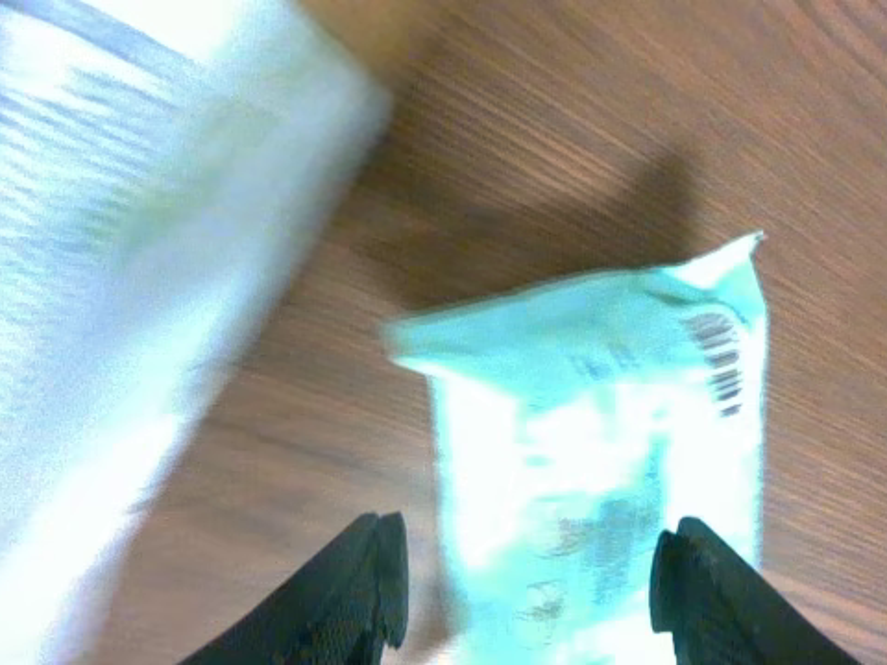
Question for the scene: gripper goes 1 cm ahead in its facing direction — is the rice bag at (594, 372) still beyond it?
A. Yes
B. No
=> A. Yes
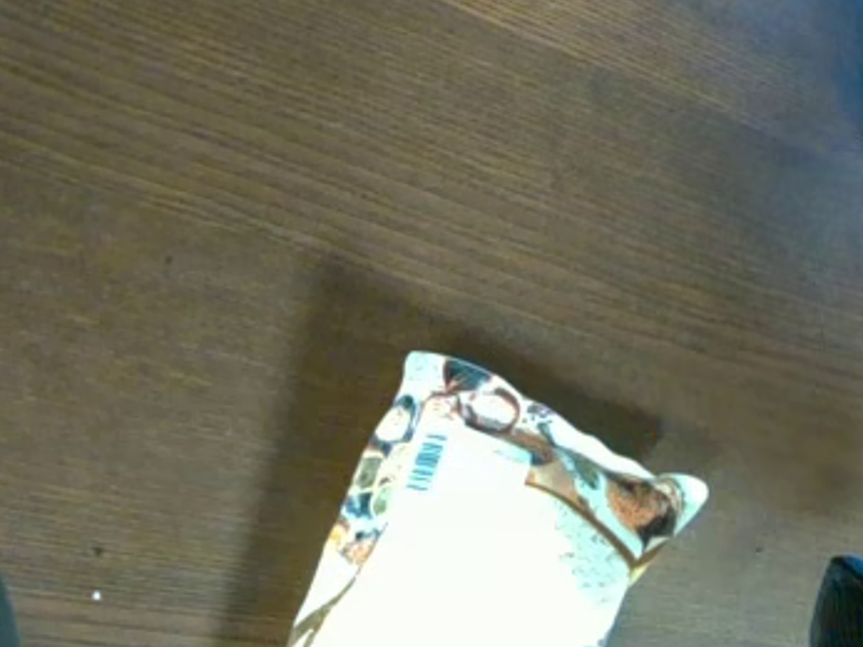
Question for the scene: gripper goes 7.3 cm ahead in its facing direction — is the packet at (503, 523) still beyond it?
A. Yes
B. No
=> A. Yes
